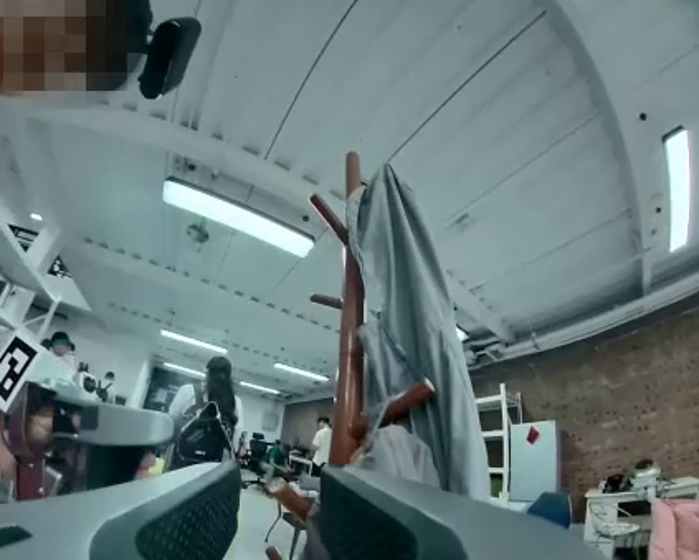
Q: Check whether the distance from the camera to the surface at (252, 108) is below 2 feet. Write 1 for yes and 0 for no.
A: 0
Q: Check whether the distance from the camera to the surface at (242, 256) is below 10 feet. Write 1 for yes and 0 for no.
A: 1
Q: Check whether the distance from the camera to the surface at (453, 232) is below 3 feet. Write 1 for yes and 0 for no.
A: 0
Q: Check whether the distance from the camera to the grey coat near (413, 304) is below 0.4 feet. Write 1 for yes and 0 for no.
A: 0
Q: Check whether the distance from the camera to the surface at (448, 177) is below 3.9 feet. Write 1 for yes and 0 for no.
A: 0
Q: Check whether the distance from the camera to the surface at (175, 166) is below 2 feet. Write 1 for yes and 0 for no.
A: 0
